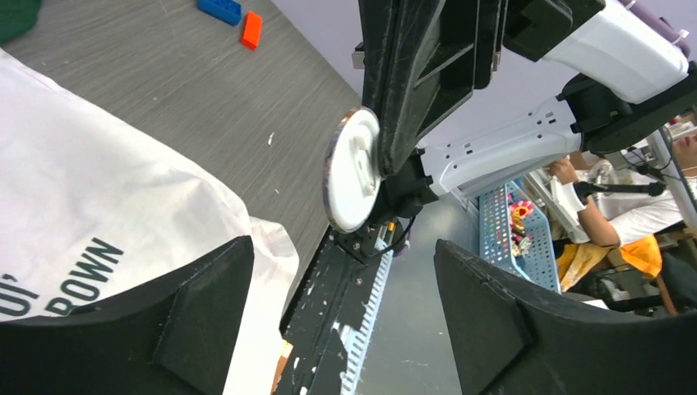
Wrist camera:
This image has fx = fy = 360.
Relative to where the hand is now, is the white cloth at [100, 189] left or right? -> Pretty sure it's left.
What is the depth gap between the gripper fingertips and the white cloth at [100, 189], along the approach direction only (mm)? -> Around 156 millimeters forward.
